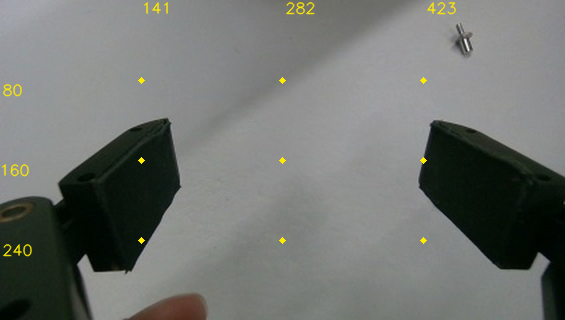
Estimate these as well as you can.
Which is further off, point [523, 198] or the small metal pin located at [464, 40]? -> The small metal pin located at [464, 40] lies farther out.
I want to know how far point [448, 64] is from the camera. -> Somewhere near 17 cm.
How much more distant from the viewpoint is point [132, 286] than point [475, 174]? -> 6 cm behind.
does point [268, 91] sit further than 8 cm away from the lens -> Yes.
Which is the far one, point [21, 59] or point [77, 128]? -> Point [21, 59] is farther.
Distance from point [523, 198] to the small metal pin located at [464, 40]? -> Approximately 14 cm.
